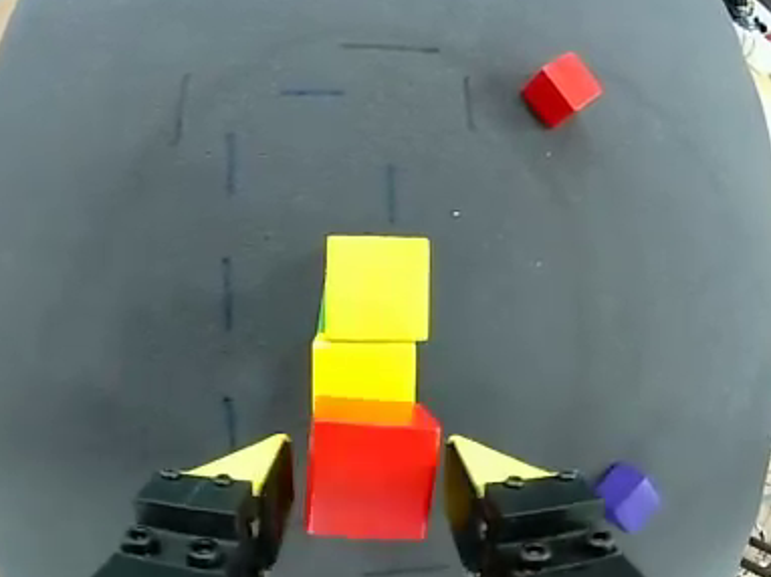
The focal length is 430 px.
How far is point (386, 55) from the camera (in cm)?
22.1
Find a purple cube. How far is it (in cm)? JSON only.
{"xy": [626, 493], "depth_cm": 19.2}
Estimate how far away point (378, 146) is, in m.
0.22
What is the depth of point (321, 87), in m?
0.22
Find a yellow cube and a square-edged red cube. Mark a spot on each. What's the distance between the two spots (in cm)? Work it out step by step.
Yellow cube: pixel (376, 273), depth: about 12.3 cm
Square-edged red cube: pixel (376, 452), depth: about 9.4 cm
Difference across the image: about 4.3 cm
Depth difference = 12.3 - 9.4 = 2.9 cm
Distance = sqrt(difference across the image^2 + depth difference^2) = sqrt(4.3^2 + 2.9^2) = 5.2 cm
